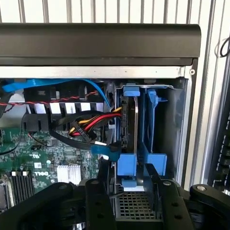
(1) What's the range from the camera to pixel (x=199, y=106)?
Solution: Depth: 36.6 cm.
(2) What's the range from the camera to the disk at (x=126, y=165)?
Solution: Depth: 21.3 cm.
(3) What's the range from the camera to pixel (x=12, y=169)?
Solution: Depth: 36.1 cm.
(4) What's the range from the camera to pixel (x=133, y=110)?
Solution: Depth: 20.3 cm.
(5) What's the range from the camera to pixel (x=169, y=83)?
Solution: Depth: 19.4 cm.
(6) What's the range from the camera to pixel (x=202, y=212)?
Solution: Depth: 9.7 cm.
